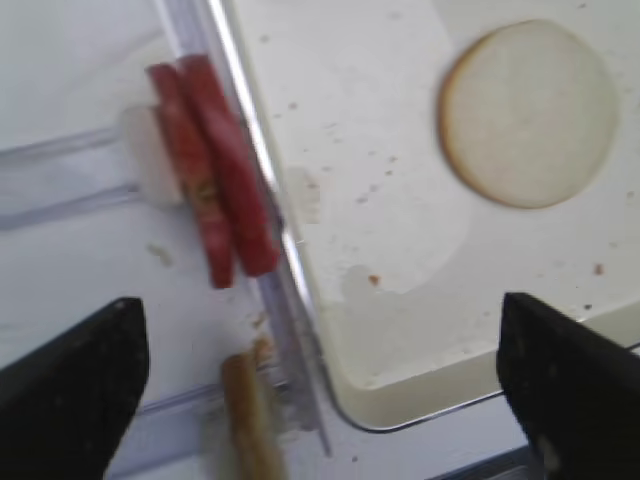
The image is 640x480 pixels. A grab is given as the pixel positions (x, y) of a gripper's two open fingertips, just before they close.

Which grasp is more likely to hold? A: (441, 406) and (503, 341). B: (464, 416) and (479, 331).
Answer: B

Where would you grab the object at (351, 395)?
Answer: [[397, 446], [453, 330]]

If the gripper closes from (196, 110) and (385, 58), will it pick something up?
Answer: No

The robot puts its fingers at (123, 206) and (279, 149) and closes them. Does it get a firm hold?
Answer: Yes

